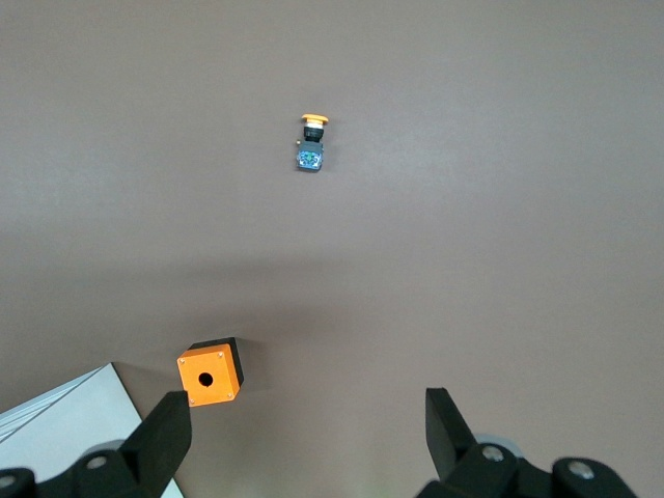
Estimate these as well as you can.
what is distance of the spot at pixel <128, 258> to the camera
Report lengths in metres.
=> Roughly 0.633 m from the viewpoint.
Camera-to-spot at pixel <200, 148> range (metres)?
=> 0.608 m from the camera.
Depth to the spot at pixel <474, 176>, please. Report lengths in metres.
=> Roughly 0.604 m.
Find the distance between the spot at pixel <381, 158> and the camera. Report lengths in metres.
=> The depth is 0.604 m.
